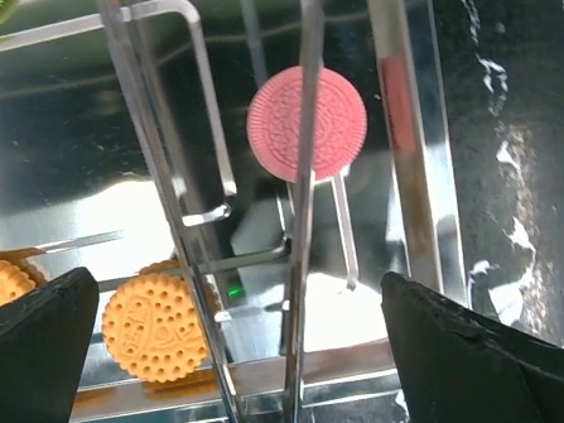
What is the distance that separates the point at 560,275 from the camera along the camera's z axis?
0.700ft

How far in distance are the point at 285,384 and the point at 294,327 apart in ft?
0.082

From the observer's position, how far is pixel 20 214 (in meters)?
0.203

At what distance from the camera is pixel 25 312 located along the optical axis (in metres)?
0.100

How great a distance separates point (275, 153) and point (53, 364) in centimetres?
11.5

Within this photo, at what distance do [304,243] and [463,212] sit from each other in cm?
6.7

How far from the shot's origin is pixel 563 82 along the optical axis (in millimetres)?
200

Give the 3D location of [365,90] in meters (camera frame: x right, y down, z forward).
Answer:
(0.033, -0.048, 0.198)

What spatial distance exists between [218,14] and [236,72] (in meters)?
0.023

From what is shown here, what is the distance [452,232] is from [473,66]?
0.216 feet

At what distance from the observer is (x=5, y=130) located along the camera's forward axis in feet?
0.644

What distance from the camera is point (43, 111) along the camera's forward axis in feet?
0.642

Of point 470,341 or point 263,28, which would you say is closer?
point 470,341

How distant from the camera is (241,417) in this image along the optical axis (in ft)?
0.717

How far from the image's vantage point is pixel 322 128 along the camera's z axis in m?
0.193

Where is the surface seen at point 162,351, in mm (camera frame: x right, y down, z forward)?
(-50, 59, 201)

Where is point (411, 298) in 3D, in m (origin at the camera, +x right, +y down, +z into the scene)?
(0.033, 0.023, 0.129)

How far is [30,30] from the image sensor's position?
19.0cm

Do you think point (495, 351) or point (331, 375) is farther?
point (331, 375)

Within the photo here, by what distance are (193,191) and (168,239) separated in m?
0.023
